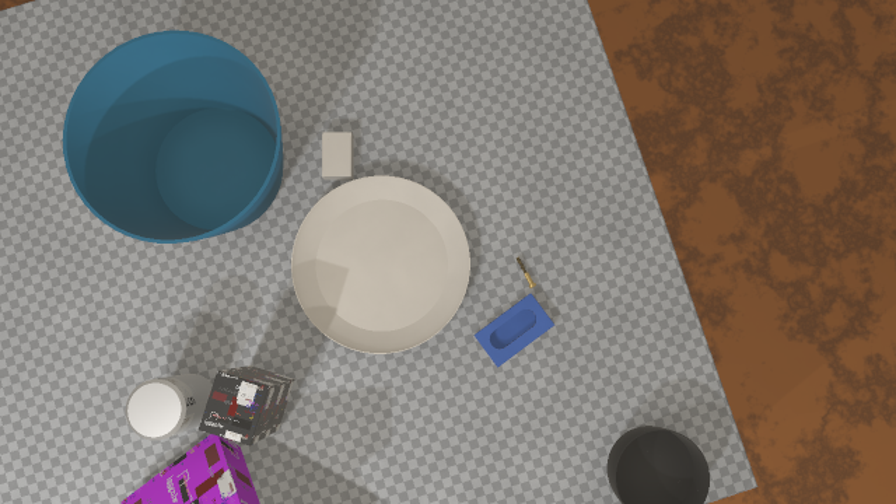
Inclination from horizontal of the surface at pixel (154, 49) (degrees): 80°
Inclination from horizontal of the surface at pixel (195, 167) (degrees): 0°
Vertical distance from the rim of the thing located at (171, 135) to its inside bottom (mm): 165 mm
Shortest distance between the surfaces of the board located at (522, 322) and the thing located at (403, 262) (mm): 35 mm
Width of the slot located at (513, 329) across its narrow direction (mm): 25 mm
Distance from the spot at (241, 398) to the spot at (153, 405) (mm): 101 mm
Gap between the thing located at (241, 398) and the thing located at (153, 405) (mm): 23 mm
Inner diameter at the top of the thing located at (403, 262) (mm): 218 mm
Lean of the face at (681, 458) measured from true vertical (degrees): 89°
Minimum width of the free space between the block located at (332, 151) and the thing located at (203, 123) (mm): 47 mm
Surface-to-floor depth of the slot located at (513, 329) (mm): 11 mm
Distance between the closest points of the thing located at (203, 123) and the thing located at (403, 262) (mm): 45 mm
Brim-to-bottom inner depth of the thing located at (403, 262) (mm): 17 mm
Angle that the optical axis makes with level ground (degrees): 84°
